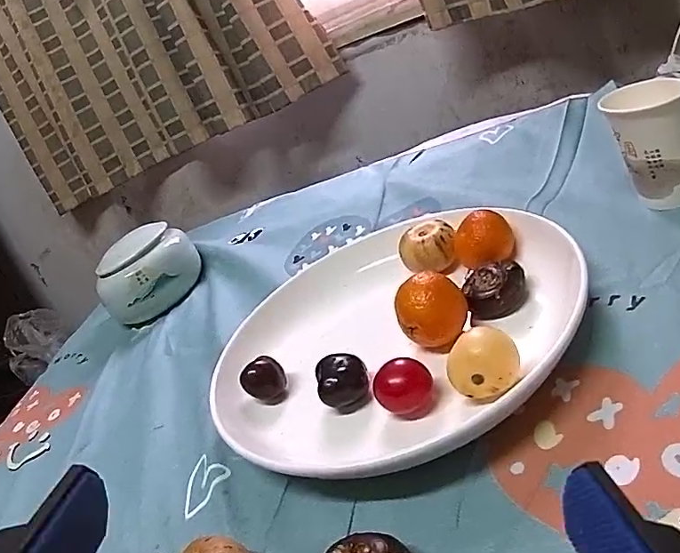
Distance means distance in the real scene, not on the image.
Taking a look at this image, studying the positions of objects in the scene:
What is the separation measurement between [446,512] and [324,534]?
0.211 ft

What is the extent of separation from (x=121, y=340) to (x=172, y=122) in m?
0.66

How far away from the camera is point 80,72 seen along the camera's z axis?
3.833 ft

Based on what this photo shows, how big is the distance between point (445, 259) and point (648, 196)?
0.16 metres

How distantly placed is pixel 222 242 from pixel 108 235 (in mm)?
946

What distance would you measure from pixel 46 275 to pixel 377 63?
48.42 inches

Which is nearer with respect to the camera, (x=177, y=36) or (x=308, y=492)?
(x=308, y=492)

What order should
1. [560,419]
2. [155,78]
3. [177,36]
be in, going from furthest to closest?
[155,78] > [177,36] > [560,419]

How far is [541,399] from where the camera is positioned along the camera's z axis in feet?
0.88

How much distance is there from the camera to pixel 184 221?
139.8cm

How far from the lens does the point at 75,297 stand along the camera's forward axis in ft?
5.33

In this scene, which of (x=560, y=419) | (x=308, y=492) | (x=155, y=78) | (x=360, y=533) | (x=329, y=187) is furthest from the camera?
(x=155, y=78)

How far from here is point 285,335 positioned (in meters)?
0.42

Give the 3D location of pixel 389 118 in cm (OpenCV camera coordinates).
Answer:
(10.7, -34.3, 115.0)

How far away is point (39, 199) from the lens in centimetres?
145.7

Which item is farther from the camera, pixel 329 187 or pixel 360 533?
pixel 329 187

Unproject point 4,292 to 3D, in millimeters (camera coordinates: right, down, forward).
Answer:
(-1089, 37, 1541)

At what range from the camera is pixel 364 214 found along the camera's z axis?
576mm

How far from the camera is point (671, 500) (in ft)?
0.60

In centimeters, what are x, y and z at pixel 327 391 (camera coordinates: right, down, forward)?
(-0.7, 6.7, 31.5)

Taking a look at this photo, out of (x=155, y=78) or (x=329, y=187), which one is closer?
(x=329, y=187)

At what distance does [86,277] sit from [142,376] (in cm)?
122.7

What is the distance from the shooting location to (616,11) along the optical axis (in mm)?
903
